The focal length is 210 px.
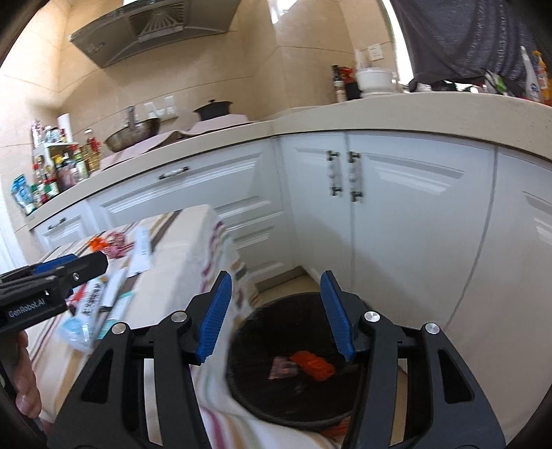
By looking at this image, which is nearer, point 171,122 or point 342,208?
point 342,208

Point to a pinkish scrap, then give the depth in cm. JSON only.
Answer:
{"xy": [283, 368], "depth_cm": 36.9}

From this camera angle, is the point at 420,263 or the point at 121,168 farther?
the point at 121,168

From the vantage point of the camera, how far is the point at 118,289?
220mm

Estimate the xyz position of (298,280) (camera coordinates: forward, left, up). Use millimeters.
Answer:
(1066, -110, -294)

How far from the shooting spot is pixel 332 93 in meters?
0.868

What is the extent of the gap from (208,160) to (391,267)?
676 millimetres

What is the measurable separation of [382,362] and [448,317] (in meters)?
0.414

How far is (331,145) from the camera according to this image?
513 mm

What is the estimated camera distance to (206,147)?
0.694m

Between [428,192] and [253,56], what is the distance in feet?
4.015

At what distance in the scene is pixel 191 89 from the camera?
1041 mm

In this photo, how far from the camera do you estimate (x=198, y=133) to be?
702mm

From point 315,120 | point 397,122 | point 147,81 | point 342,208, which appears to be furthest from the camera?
point 147,81

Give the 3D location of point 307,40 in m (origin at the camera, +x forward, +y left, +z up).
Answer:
(0.731, -0.146, 0.868)

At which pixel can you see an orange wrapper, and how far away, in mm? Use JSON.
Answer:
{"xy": [312, 364], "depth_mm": 351}

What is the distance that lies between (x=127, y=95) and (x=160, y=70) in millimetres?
259

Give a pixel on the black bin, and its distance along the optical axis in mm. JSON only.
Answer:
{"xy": [248, 380], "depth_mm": 303}

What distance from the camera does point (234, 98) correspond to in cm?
115.5

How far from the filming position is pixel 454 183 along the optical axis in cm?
24.1
